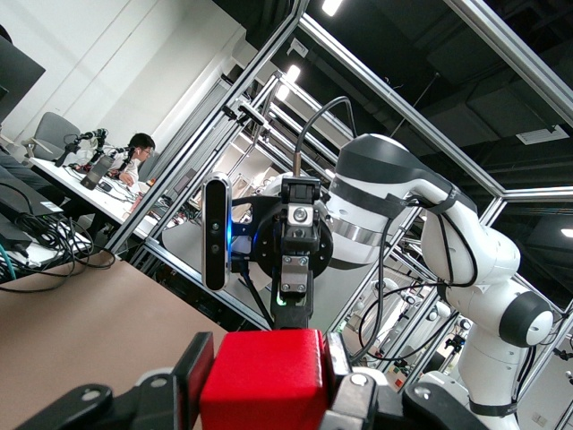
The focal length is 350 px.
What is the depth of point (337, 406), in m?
0.10
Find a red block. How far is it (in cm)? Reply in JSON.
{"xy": [265, 382], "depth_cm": 13.3}
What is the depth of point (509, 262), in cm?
56.0
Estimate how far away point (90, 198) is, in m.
1.73
